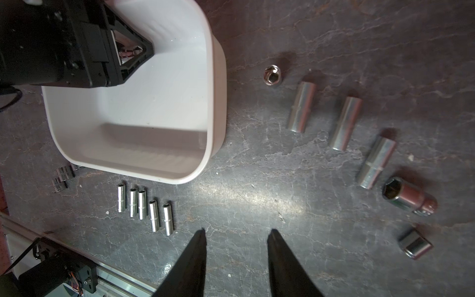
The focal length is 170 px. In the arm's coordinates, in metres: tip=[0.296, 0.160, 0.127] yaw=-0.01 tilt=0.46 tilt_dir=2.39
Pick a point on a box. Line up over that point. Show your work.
Box: pixel (213, 103)
Going straight down, the gripper lands at: (268, 175)
Gap right in the image ≈ -0.040 m
Gap up in the image ≈ 0.077 m
Image right, in the arm's axes = (cos(yaw), sin(yaw)) = (cos(-0.01), sin(-0.01)) = (1.000, -0.010)
Image up, in the arm's axes = (-sin(yaw), cos(yaw)) = (0.010, 1.000)
Move = gap right × image right + gap up × image up = -0.040 × (1.000, -0.010) + 0.077 × (0.010, 1.000) = (-0.039, 0.077) m
Target = tip + move = (0.296, 0.160) + (-0.039, 0.077) = (0.257, 0.237) m
Length of the move = √((-0.039)² + 0.077²) = 0.086 m
Lined up already (within 0.02 m)? 0.086 ≥ 0.02, so no
